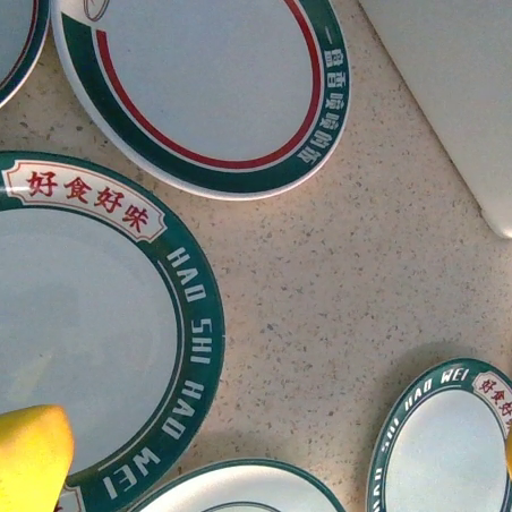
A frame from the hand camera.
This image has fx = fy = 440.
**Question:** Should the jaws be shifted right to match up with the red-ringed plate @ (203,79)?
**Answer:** No

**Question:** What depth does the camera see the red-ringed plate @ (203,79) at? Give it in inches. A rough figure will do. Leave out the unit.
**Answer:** 10

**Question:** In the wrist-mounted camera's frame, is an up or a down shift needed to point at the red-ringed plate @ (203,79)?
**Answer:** up

